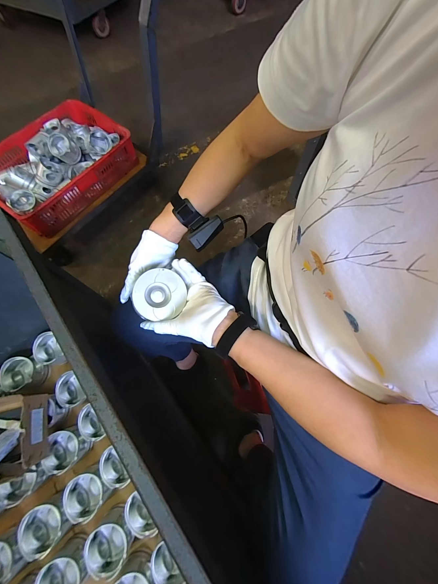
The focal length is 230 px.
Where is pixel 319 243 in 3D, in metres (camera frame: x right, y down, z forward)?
(0.084, -0.043, 0.195)

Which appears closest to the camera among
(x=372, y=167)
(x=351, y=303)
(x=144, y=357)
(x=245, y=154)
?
(x=372, y=167)

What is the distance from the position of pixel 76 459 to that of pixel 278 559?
505mm

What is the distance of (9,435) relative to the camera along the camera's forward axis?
578 mm

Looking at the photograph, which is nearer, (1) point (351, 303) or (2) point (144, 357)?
(1) point (351, 303)

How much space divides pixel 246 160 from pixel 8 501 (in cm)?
94.0

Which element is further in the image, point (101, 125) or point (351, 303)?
point (101, 125)

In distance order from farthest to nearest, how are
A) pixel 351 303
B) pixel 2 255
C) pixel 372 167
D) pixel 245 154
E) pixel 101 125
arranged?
pixel 101 125, pixel 2 255, pixel 245 154, pixel 351 303, pixel 372 167

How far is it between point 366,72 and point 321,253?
123mm

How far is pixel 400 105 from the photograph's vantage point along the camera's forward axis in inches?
5.34

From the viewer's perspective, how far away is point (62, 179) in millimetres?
947

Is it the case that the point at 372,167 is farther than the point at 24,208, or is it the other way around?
the point at 24,208

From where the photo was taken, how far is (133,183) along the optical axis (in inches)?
44.50

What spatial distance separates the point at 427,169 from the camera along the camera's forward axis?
130 mm

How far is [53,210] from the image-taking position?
0.93 metres

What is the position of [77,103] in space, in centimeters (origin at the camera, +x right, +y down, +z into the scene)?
(-68.5, -91.5, 102.8)

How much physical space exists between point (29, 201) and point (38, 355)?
618mm

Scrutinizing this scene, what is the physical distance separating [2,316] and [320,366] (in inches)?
28.14

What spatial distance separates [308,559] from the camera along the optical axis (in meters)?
0.38

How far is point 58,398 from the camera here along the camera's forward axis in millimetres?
651

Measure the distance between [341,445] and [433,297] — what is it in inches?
7.30

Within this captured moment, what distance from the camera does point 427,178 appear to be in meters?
0.13

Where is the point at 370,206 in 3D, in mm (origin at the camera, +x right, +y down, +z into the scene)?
(103, -61, 159)
